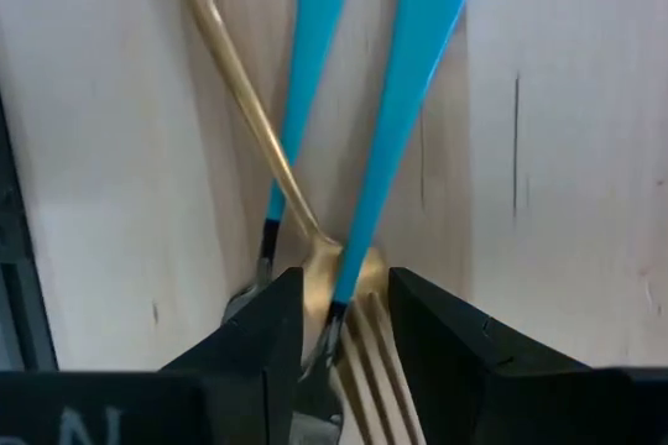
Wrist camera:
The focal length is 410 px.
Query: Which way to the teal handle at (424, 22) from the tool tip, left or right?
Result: right
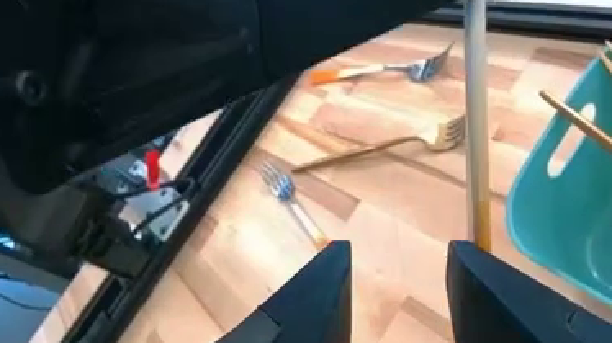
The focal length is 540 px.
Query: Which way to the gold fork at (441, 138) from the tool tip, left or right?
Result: right
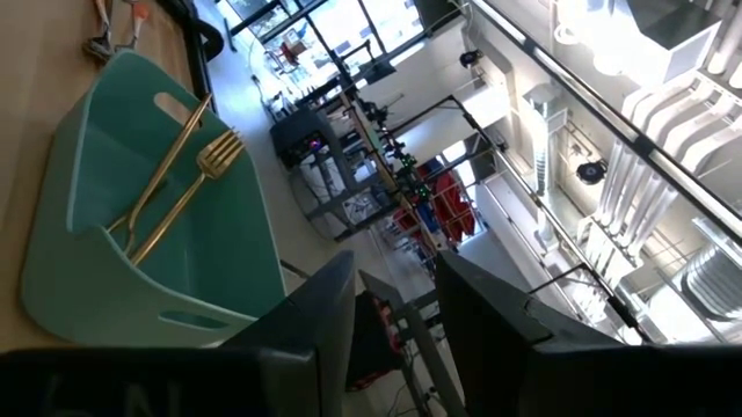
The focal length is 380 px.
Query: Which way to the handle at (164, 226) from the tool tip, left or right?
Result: left
